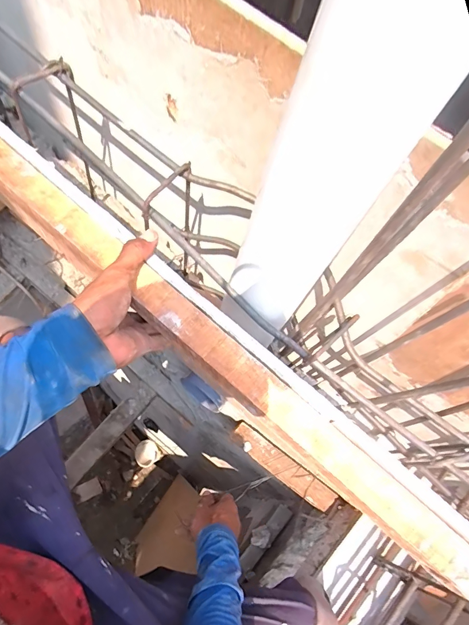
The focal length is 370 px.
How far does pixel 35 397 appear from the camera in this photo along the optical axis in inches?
11.40

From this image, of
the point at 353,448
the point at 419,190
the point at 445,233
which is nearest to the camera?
the point at 419,190

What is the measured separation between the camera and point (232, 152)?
20.74 inches

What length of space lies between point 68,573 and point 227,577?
0.200 metres

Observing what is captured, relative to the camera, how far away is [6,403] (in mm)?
279

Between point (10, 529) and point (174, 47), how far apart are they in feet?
1.890

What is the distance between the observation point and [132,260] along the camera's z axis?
0.367 m

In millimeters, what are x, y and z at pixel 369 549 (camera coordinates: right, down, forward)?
(213, 379, 543)

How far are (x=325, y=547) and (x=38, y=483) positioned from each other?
46.2 centimetres

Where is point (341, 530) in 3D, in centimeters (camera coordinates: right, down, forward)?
(17.6, 36.3, 56.7)

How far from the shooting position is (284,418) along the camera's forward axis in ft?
1.130

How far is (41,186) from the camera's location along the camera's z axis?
1.332 feet

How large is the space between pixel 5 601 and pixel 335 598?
0.477 meters

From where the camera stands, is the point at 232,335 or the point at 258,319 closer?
the point at 232,335

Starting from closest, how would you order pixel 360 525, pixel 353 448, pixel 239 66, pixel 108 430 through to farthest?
pixel 353 448, pixel 239 66, pixel 360 525, pixel 108 430

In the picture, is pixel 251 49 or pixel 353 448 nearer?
pixel 353 448

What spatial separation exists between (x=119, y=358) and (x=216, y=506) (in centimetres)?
29.7

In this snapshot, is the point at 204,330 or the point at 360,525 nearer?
the point at 204,330

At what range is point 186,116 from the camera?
21.30 inches

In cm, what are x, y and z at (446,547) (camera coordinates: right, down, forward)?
(18.6, 21.1, 31.4)

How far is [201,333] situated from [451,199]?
23.3 cm

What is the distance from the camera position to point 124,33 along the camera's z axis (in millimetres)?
522

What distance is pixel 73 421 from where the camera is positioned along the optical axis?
2.564 metres
